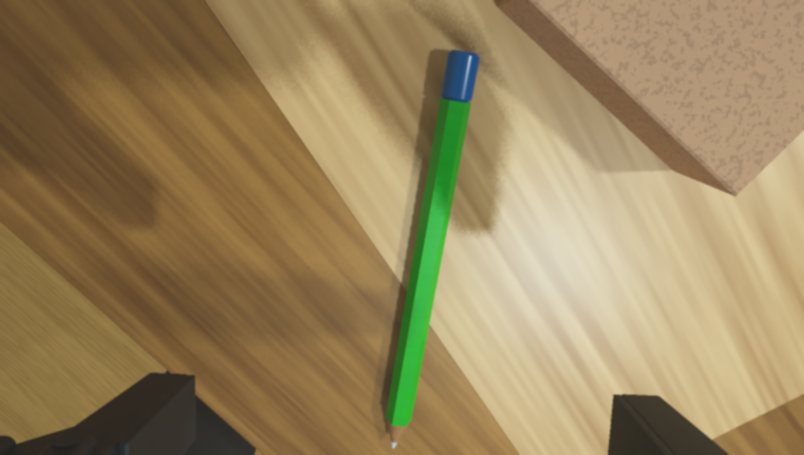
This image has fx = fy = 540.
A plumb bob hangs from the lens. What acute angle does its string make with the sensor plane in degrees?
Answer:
72 degrees
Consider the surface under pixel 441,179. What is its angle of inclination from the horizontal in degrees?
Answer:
1 degree
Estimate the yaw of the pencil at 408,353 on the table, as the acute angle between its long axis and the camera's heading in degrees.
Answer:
13 degrees
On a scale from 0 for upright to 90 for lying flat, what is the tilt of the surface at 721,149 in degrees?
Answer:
90 degrees
